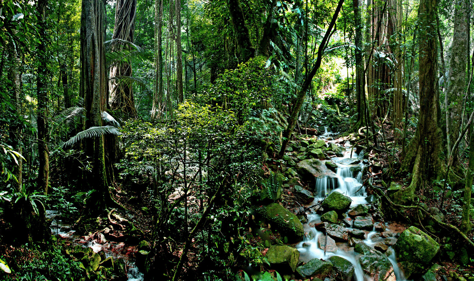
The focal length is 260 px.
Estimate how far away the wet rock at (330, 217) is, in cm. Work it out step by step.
Edge pixels: (320, 217), (337, 217)
True span: about 39.1 cm
Apparent span = 337 - 320 = 17 px
Distance from the camera = focal length * true span / apparent span = 260 * 39.1 / 17 = 598.0 cm
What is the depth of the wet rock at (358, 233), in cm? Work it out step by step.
Edge pixels: (349, 232), (366, 235)
True span: about 36.1 cm
Apparent span = sqrt((366 - 349)^2 + (235 - 232)^2) = 17 px
Distance from the camera = focal length * true span / apparent span = 260 * 36.1 / 17 = 552.1 cm
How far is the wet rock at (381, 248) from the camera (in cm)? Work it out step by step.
Edge pixels: (375, 244), (386, 250)
True span: about 24.8 cm
Apparent span = sqrt((386 - 375)^2 + (250 - 244)^2) = 13 px
Distance from the camera = focal length * true span / apparent span = 260 * 24.8 / 13 = 496.0 cm
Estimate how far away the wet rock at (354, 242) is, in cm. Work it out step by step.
Edge pixels: (348, 245), (361, 239)
True span: about 29.9 cm
Apparent span = sqrt((361 - 348)^2 + (245 - 239)^2) = 14 px
Distance from the camera = focal length * true span / apparent span = 260 * 29.9 / 14 = 555.3 cm
